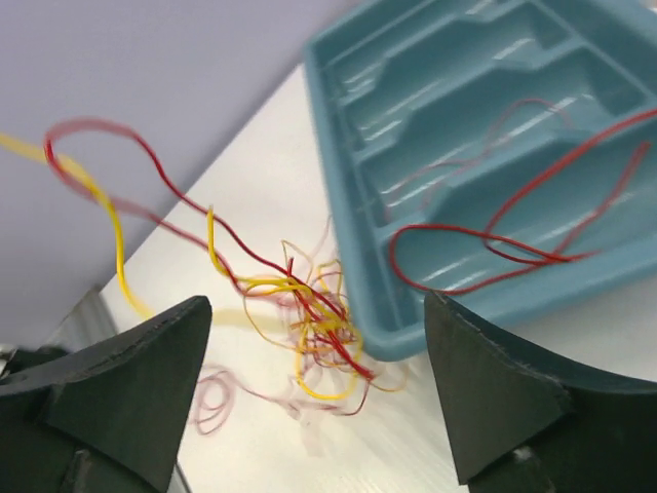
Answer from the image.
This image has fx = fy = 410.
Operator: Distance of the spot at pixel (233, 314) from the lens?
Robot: About 50.3 cm from the camera.
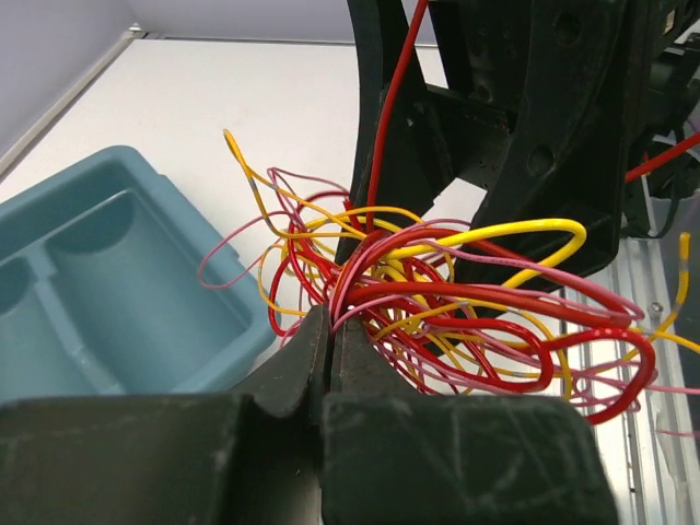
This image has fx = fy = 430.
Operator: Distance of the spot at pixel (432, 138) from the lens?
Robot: About 19.0 cm from the camera.
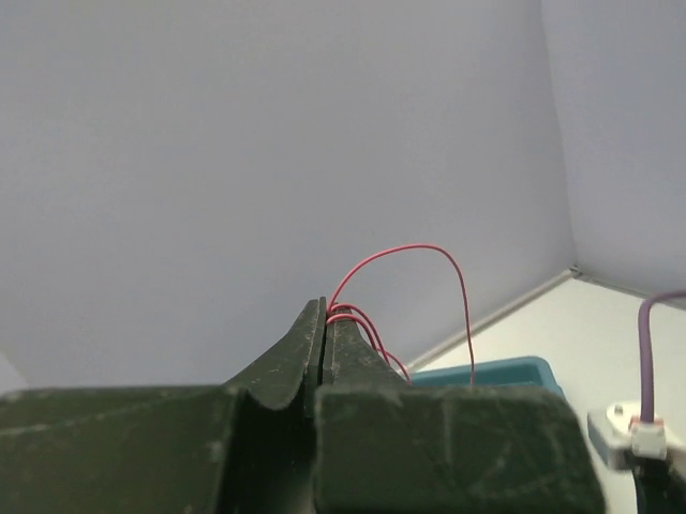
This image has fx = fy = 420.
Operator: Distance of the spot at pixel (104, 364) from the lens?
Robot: About 70.7 cm from the camera.
